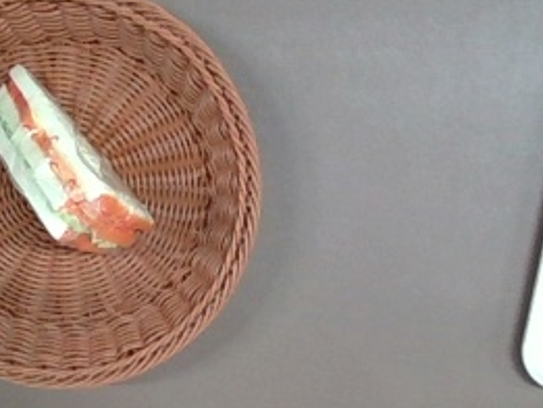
Question: How far back from the lens is the spot at pixel (x=412, y=80)?
Answer: Somewhere near 0.648 meters.

Question: Find the distance between the spot at pixel (x=236, y=373) and the camera.
Answer: It's about 0.646 meters away.

Question: More than 0.39 meters between the camera and the spot at pixel (x=331, y=255)?
Answer: Yes

Question: Where along the depth axis is the spot at pixel (x=223, y=232), counting from the camera?
Answer: Roughly 0.602 meters.

Question: Please estimate how far the spot at pixel (x=223, y=232) lies from the spot at pixel (x=446, y=182).
Answer: Around 0.184 meters, point to point.

Question: How far apart, point to point, are the spot at pixel (x=412, y=80) and the spot at pixel (x=331, y=255)?
Answer: 0.149 meters or so.

Question: The spot at pixel (x=481, y=375) is how far from the spot at pixel (x=67, y=338)?
Answer: That's roughly 0.335 meters.

